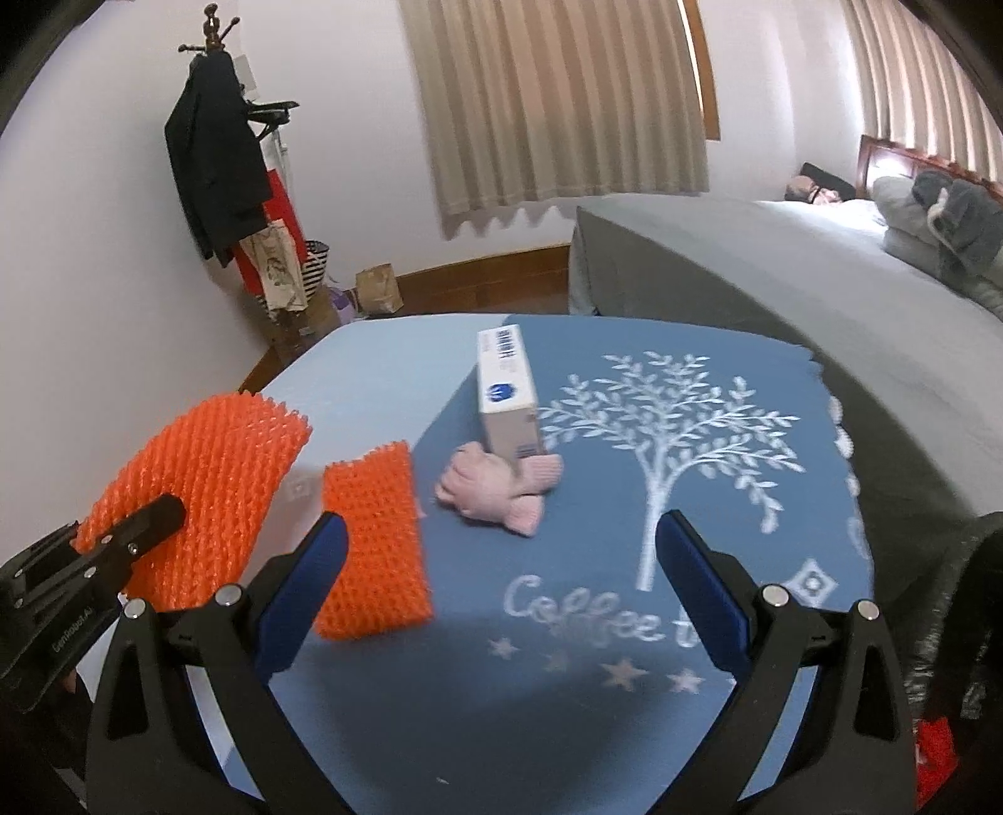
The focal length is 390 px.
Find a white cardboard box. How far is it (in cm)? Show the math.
Position in the image: (506, 389)
Edge pixels: (479, 401), (534, 389)
Size in pixels = sqrt((534 - 479)**2 + (401 - 389)**2) = 56 px
Actual size ~ 3.2 cm
Distance = focal length * actual size / size in pixels = 390 * 3.2 / 56 = 22.3 cm
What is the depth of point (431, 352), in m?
0.392
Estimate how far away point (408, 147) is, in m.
1.563
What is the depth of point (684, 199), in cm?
122.7
